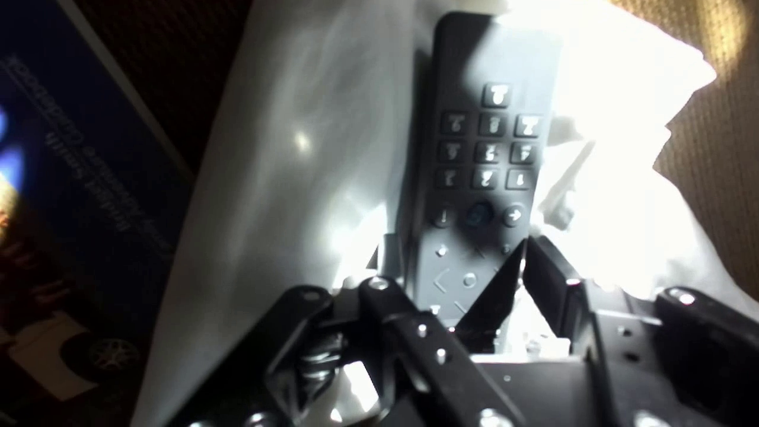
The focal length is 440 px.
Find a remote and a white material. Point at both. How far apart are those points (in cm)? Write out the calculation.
Remote: pixel (494, 60), depth ≈ 14.1 cm
White material: pixel (293, 208), depth ≈ 13.8 cm
Gap in the image plane ≈ 8.0 cm
Depth gap = 14.1 − 13.8 = 0.3 cm
Straight-line distance = √(gap in the image plane² + depth gap²) = √(8.0² + 0.3²) = 8.0 cm
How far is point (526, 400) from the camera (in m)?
0.084
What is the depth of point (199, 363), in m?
0.143
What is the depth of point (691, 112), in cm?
19.4
